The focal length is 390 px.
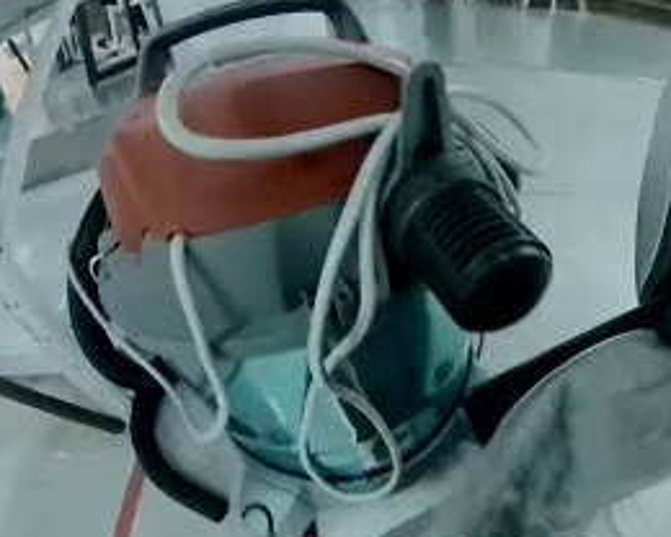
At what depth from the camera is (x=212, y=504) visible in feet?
1.454

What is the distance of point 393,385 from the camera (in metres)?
0.275

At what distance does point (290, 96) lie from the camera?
186 mm

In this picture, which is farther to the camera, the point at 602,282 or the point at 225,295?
the point at 602,282

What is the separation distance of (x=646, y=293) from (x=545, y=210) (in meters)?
0.638

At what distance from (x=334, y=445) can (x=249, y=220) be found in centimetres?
20.6

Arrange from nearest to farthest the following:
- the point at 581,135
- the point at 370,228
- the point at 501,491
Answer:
1. the point at 501,491
2. the point at 370,228
3. the point at 581,135

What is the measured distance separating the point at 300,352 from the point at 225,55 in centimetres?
15.7

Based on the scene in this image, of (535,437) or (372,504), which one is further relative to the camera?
(372,504)

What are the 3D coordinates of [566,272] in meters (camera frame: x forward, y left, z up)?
(0.534, -0.350, 0.007)

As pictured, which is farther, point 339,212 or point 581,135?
point 581,135

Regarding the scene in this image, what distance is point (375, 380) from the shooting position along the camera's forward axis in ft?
0.862

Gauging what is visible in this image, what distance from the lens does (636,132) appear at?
63.6 centimetres

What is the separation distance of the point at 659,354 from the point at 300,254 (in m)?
0.175

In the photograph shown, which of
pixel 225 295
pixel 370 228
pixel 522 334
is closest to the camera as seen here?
pixel 370 228

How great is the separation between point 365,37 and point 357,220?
0.159 metres

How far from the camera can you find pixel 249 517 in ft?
1.181

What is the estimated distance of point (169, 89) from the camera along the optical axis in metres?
0.149

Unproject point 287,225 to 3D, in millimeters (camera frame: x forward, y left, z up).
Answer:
(209, 24, 22)

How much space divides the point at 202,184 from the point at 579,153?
0.708 metres

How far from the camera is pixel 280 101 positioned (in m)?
0.186

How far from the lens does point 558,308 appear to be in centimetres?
49.0

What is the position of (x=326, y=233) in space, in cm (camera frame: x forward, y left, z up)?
(21.3, 0.5, 1.8)
